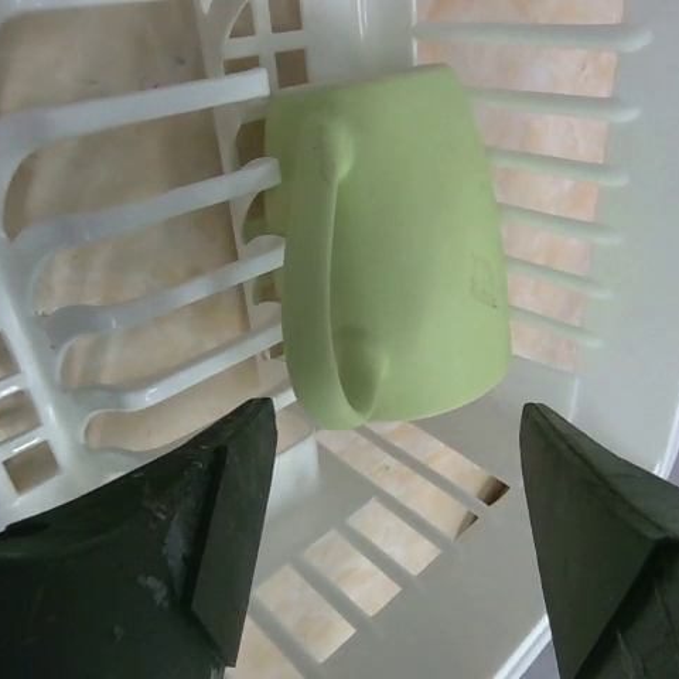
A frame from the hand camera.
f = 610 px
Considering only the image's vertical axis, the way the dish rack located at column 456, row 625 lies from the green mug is down.
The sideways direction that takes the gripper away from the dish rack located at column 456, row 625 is left.
